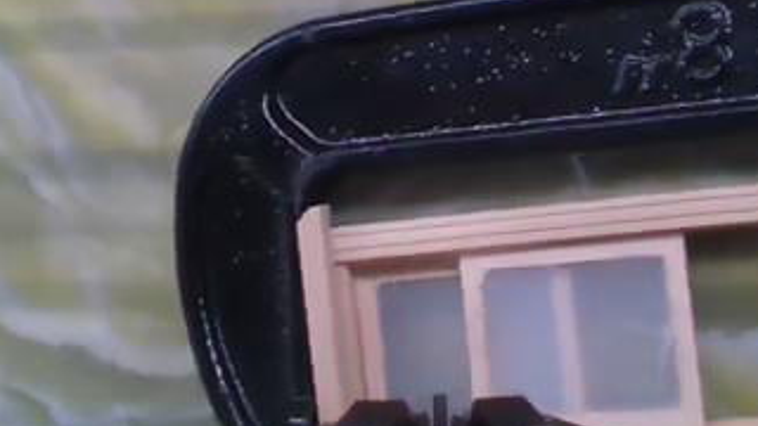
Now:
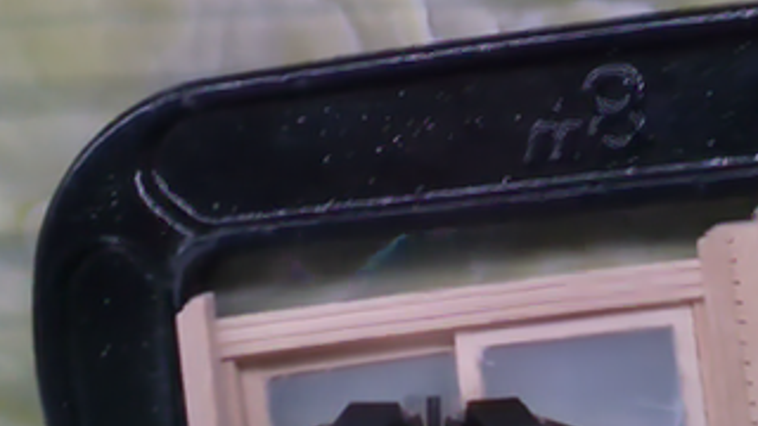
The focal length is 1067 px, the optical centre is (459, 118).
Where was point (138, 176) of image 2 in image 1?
[265, 103]
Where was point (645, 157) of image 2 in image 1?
[731, 88]
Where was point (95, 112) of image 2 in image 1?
[228, 44]
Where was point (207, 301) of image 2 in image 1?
[323, 212]
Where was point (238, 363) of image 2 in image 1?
[350, 268]
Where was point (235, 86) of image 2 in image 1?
[352, 21]
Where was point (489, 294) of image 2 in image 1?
[579, 212]
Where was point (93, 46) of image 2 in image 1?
out of view
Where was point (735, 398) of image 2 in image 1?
out of view
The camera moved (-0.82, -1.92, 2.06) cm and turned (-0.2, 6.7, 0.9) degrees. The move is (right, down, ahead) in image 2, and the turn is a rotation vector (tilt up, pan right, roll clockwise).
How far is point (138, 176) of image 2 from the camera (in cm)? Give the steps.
Same point in image 1: (265, 103)
Lens distortion: small
With the camera's turn undone = (265, 103) rotated by (0.2, -6.7, -0.9) degrees = (132, 103)
Parallax in y = 103 - 176 = -73 px
Pixels from centre = 103 - 118 = -15 px
Depth = (focal length * move down - pixels from centre * move ahead) / parallax = (1067 * (-1.92) - (-15) * 2.06) / (-73) = (-2048.64 - (-30.9)) / (-73) = -2017.74 / (-73) = 27.6 cm
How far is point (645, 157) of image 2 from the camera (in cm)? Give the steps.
Same point in image 1: (731, 88)
Lens distortion: small
With the camera's turn undone = (731, 88) rotated by (0.2, -6.7, -0.9) degrees = (601, 82)
Parallax in y = 82 - 157 = -75 px
Pixels from centre = 82 - 118 = -36 px
Depth = (focal length * move down - pixels from centre * move ahead) / parallax = (1067 * (-1.92) - (-36) * 2.06) / (-75) = (-2048.64 - (-74.16)) / (-75) = -1974.48 / (-75) = 26.3 cm
